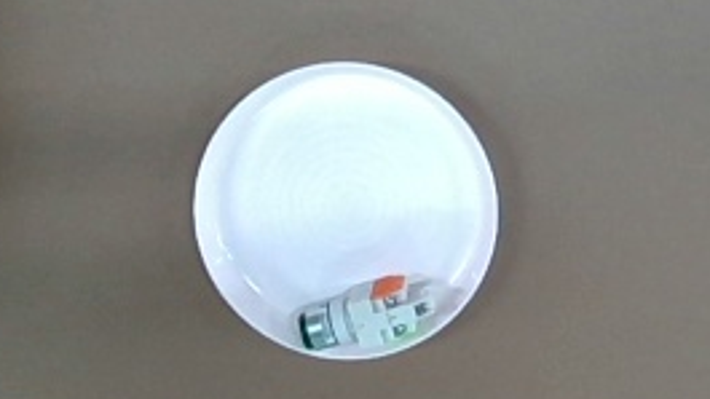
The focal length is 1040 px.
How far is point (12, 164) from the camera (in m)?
0.644
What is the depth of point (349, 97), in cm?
62.9
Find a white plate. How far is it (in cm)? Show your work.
Pixel: (290, 175)
Endpoints: (194, 211), (499, 211)
Apparent size = 499 - 194 = 305 px
Actual size ≈ 18.6 cm
Distance = focal length × actual size / apparent size = 1040 × 18.6 / 305 = 63.4 cm
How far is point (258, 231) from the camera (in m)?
0.641
